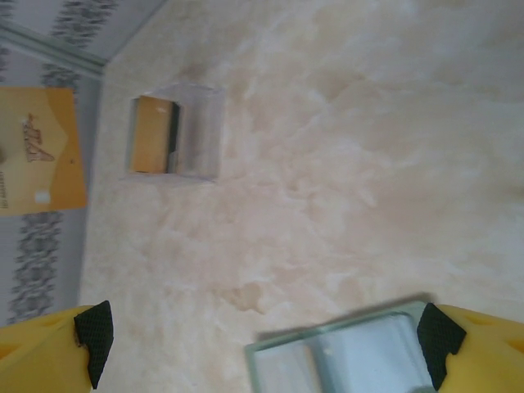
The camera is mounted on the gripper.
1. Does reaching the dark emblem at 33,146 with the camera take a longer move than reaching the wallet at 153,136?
No
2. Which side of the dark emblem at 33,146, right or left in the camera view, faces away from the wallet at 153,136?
Left
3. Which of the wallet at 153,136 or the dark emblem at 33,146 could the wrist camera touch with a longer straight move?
The wallet
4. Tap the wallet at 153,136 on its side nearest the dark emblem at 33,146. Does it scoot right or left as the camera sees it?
Right
